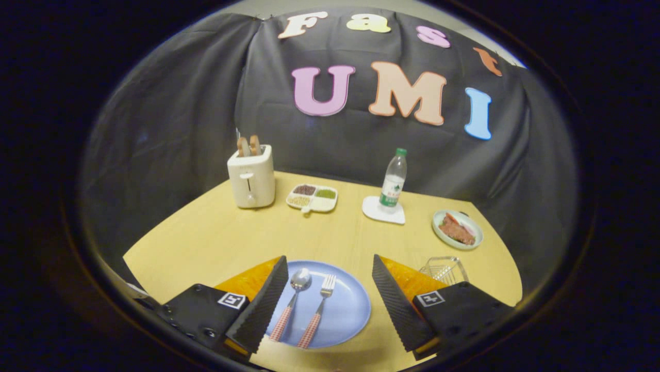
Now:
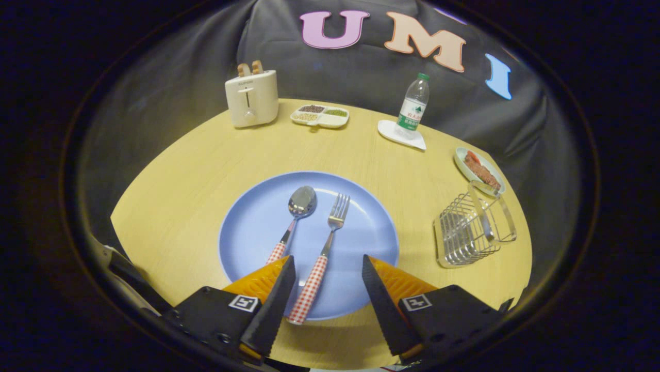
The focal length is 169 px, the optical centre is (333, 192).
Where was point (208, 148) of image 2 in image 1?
[216, 224]
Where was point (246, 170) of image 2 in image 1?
[253, 252]
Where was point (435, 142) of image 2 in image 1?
[415, 210]
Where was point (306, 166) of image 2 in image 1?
[302, 251]
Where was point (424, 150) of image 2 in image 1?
[403, 223]
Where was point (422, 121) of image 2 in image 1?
[403, 190]
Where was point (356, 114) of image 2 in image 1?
[344, 192]
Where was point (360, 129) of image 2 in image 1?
[346, 211]
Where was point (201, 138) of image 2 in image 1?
[207, 210]
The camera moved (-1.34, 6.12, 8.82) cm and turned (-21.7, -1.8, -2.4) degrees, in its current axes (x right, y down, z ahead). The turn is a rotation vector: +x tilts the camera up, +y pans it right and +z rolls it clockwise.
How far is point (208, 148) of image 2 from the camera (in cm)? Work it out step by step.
Match in image 1: (216, 224)
Lens distortion: too large to triangulate
Estimated depth ≈ 32.1 cm
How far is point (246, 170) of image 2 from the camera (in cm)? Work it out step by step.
Match in image 1: (253, 252)
Lens distortion: too large to triangulate
Estimated depth ≈ 28.3 cm
